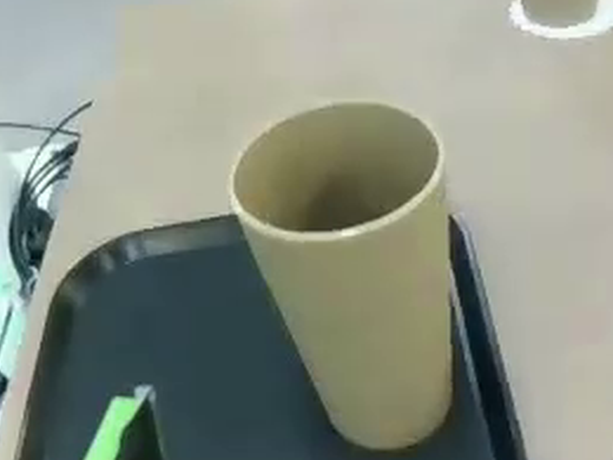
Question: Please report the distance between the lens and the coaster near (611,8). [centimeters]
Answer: 69.7 centimeters

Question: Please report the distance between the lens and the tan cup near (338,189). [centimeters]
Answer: 37.5 centimeters

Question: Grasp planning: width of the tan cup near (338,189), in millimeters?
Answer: 73 millimeters

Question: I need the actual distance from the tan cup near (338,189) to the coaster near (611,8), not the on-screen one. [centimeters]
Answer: 42.6 centimeters

